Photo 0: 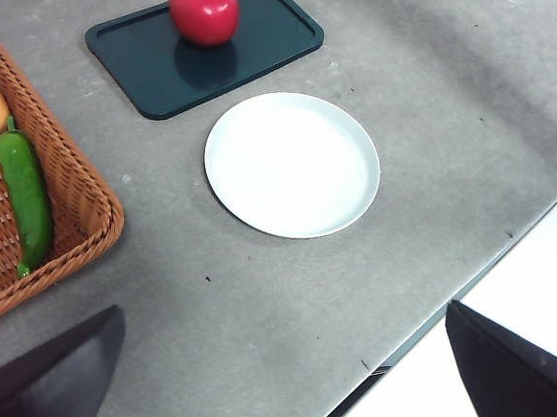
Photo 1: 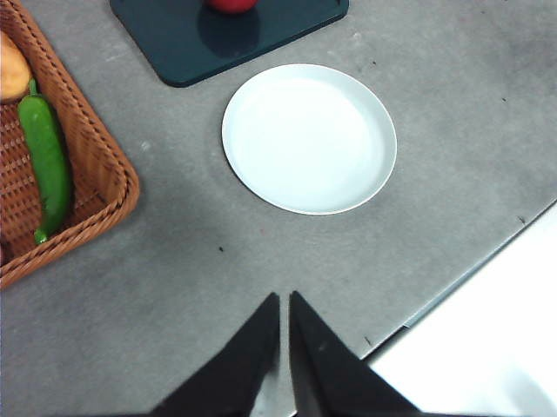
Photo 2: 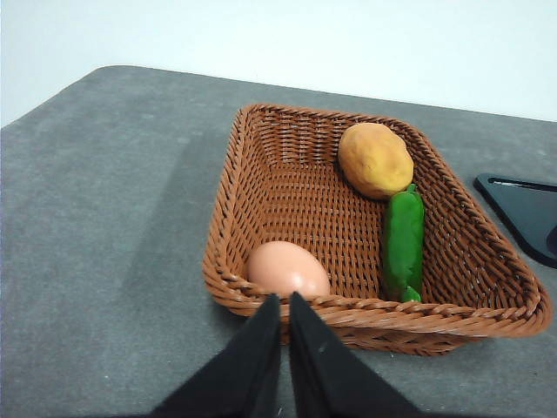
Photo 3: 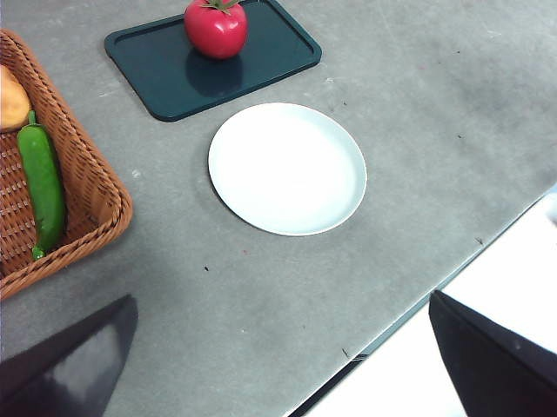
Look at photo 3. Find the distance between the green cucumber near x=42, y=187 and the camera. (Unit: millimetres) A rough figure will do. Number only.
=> 372
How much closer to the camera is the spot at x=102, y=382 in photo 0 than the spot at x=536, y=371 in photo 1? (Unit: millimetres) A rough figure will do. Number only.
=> 254
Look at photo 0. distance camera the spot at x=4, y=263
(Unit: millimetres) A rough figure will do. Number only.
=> 378
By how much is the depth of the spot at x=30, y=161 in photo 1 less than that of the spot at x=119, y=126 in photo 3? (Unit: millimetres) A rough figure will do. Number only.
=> 105
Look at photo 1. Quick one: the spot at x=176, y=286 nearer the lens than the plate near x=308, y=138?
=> Yes.
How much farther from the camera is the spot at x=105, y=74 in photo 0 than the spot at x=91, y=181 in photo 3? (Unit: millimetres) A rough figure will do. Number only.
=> 136
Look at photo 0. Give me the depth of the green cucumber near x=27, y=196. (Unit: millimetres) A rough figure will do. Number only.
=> 382
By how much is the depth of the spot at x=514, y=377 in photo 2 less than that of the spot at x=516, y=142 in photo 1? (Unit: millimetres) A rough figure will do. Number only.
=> 217
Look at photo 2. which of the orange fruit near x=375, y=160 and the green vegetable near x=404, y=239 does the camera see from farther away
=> orange fruit
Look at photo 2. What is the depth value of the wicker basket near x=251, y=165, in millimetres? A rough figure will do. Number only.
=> 351
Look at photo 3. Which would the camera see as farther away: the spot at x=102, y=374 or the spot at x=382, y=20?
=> spot at x=382, y=20
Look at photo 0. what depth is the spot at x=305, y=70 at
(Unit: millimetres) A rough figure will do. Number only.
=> 551
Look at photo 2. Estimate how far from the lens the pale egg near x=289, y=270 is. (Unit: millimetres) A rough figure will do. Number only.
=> 235
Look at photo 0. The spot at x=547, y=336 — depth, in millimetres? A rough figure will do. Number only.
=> 411
